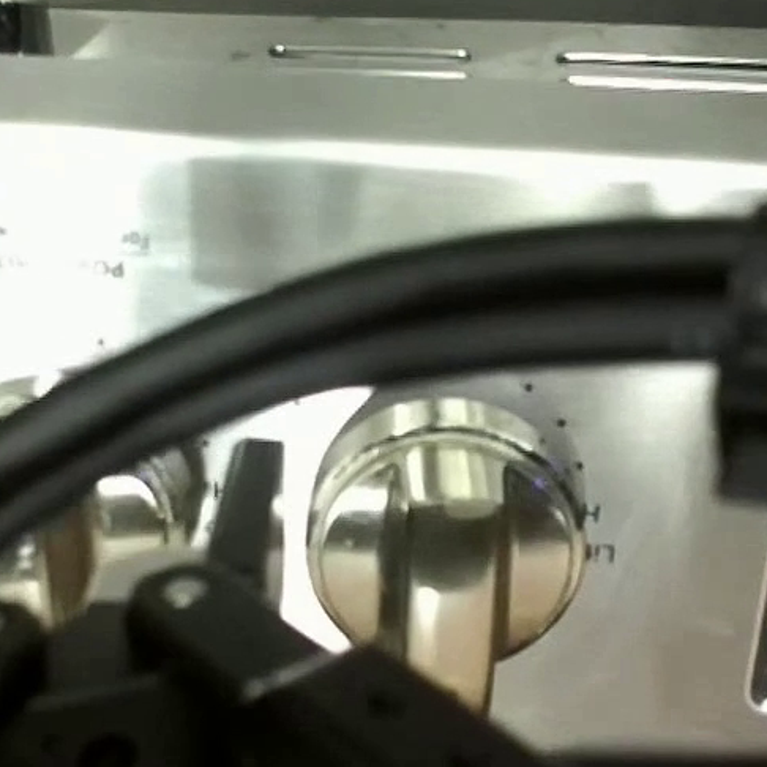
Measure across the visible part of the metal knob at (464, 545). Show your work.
Real span: about 5.1 cm
Edges: (321, 465), (570, 604)
Span in pixels = sqrt((570 - 321)^2 + (604 - 465)^2) = 285 px
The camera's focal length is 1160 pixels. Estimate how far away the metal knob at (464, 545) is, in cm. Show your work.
Depth = focal length * real span / span in pixels = 1160 * 5.1 / 285 = 20.8 cm
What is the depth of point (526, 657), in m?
0.231
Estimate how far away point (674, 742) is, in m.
0.235
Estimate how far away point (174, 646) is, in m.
0.109
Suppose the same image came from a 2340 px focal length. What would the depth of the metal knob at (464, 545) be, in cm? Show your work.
Depth = focal length * real span / span in pixels = 2340 * 5.1 / 285 = 41.9 cm
